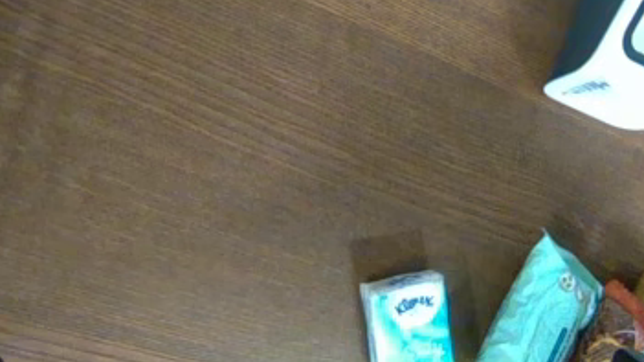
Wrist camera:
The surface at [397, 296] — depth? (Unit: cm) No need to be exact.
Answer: 38 cm
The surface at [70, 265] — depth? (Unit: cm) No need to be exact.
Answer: 36 cm
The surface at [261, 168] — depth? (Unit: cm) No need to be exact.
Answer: 38 cm
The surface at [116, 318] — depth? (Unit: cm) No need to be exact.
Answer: 37 cm
